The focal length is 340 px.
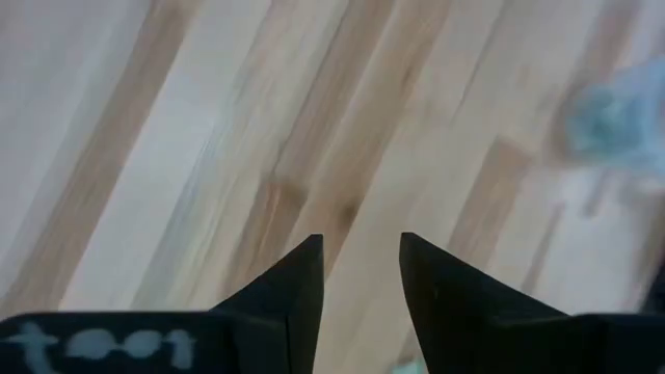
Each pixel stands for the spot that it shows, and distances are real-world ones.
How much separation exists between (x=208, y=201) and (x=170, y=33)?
129mm

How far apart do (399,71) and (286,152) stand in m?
0.122

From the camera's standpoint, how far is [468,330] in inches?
2.53

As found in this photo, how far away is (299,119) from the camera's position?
274 mm

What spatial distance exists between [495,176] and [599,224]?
0.456 ft

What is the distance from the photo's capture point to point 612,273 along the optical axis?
0.358 meters

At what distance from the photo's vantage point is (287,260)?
81mm

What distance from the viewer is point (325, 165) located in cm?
28.1

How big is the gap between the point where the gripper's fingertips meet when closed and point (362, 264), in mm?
190

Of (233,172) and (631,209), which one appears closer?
(233,172)

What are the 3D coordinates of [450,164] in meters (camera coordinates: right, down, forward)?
(0.106, -0.024, 0.307)

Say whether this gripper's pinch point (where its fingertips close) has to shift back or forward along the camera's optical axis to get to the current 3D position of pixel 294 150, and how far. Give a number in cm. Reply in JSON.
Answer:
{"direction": "forward", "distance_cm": 16.5}

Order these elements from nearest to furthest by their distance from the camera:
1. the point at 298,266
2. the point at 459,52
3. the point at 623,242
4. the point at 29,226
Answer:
1. the point at 298,266
2. the point at 29,226
3. the point at 459,52
4. the point at 623,242

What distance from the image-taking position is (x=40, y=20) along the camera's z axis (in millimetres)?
232

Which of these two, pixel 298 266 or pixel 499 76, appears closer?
pixel 298 266

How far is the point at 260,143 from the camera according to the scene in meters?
0.268

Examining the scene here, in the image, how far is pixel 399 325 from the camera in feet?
1.005

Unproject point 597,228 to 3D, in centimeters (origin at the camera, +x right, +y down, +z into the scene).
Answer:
(27.7, 3.9, 35.0)

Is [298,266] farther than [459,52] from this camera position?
No

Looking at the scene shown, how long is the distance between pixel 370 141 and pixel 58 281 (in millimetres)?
260

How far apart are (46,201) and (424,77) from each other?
31.2 centimetres

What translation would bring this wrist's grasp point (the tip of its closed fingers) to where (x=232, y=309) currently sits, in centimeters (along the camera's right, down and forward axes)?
(-2.9, 0.2, -4.9)

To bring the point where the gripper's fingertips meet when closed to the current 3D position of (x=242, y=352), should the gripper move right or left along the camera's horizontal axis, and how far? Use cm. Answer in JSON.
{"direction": "left", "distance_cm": 2.0}

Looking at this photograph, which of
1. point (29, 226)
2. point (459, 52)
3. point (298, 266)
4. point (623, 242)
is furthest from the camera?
point (623, 242)

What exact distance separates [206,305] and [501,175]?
287 mm

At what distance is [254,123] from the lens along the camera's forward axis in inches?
10.48

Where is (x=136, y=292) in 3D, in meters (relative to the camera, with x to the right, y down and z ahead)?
(-0.151, 0.078, 0.255)
